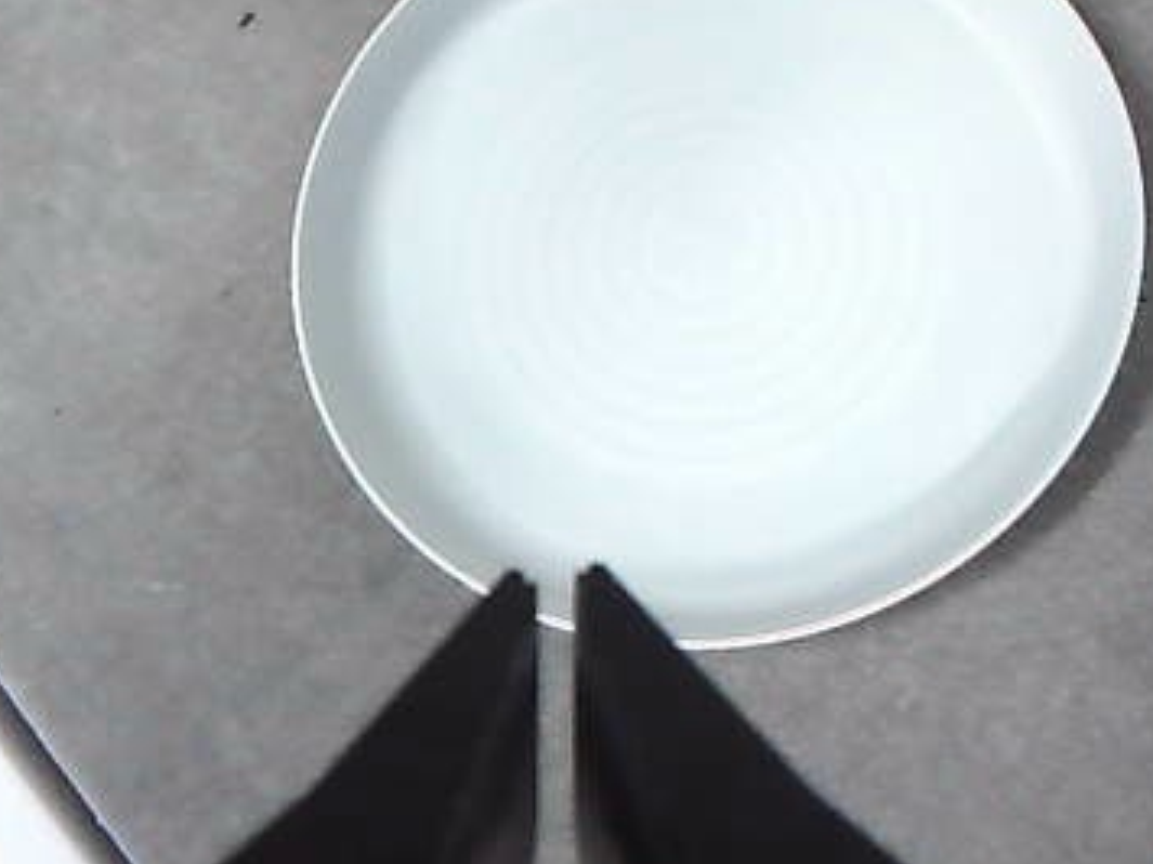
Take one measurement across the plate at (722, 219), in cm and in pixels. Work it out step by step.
Physical span ≈ 18.3 cm
Edge pixels: (306, 178), (1133, 312)
Span in the image = √((1133 - 306)² + (312 - 178)²) = 838 px
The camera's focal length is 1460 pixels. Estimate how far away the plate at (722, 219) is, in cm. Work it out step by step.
Depth = focal length · physical span / span in the image = 1460 · 18.3 / 838 = 31.9 cm
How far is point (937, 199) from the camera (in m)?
0.322
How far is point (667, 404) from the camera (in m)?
0.321
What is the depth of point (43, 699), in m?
0.336
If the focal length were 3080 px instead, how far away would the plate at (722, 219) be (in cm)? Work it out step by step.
Depth = focal length · physical span / span in the image = 3080 · 18.3 / 838 = 67.3 cm
